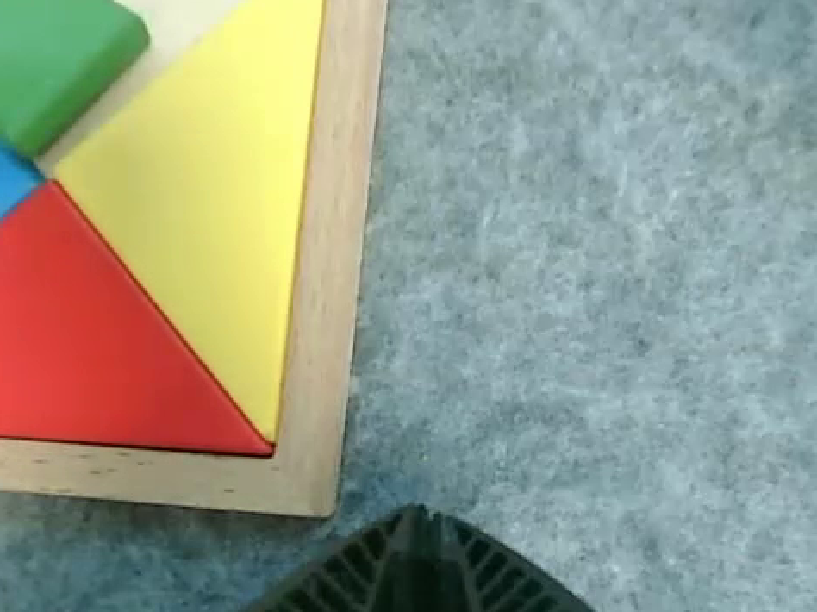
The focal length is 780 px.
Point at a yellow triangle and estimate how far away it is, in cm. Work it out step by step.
Position in the image: (188, 180)
Opposite edges: (57, 179), (300, 205)
Size in pixels = √((300 - 57)² + (205 - 179)²) = 244 px
Physical size ≈ 4.6 cm
Distance = focal length × physical size / size in pixels = 780 × 4.6 / 244 = 14.7 cm
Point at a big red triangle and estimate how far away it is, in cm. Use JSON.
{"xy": [38, 343], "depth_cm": 14.0}
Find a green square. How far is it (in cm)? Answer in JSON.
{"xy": [16, 47], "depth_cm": 15.0}
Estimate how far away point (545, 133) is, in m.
0.147
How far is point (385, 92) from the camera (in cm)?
15.2
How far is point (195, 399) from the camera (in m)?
0.136
